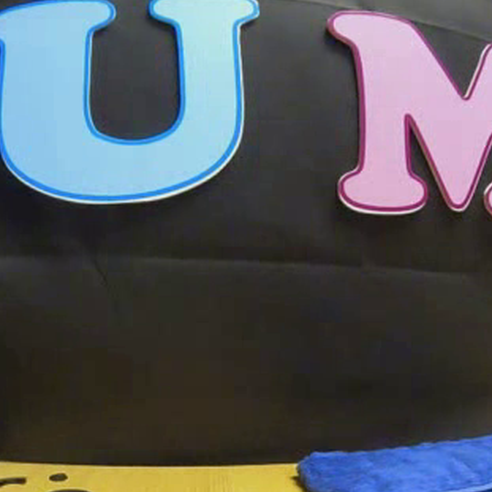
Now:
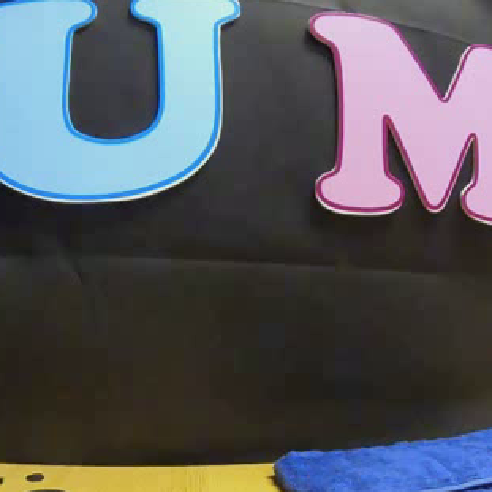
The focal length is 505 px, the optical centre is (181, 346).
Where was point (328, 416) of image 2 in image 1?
[352, 417]
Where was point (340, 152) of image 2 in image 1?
[363, 151]
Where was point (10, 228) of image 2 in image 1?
[33, 229]
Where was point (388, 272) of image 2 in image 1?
[412, 272]
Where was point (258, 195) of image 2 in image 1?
[281, 195]
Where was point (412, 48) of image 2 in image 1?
[431, 46]
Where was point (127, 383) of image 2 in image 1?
[151, 383]
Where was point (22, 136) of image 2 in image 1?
[45, 138]
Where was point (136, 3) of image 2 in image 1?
[155, 4]
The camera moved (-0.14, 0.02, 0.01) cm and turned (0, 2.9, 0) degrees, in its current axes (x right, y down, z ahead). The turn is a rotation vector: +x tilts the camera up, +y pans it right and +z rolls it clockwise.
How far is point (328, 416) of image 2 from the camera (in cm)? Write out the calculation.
Match in image 1: (352, 417)
Lens distortion: too large to triangulate
Depth ≈ 66.3 cm
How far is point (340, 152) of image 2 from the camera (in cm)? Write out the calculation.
Match in image 1: (363, 151)
Lens distortion: too large to triangulate
Depth ≈ 56.6 cm
